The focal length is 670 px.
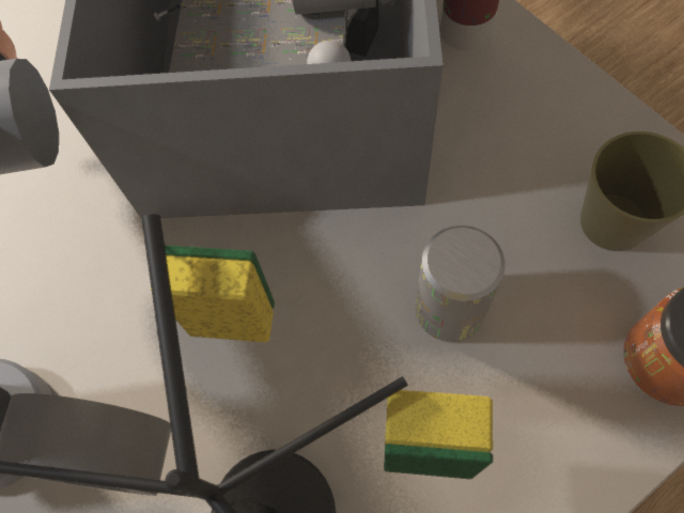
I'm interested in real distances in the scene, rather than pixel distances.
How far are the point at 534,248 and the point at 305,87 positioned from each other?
0.974 ft

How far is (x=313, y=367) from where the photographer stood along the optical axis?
63.7cm

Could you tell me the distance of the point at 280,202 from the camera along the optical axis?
68.6 cm

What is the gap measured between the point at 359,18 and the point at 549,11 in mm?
1105

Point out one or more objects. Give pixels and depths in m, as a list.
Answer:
- sponge [220, 293]: 0.363 m
- cup [638, 189]: 0.670 m

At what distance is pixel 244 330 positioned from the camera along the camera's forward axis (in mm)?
417

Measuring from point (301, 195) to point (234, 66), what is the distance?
139 mm

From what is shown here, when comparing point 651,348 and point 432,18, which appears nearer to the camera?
point 432,18

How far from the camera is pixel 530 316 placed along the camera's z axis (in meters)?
0.647

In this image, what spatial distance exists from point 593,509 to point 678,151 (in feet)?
1.056

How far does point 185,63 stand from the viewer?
0.653 m

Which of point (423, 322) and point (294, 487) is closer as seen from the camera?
point (294, 487)

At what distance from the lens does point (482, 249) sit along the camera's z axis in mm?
545

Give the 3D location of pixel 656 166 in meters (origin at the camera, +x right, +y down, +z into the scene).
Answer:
(0.294, -0.084, 0.638)

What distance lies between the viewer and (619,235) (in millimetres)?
627

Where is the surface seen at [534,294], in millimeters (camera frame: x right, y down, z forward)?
(186, 37, 655)

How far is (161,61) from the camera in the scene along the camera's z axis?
0.780m
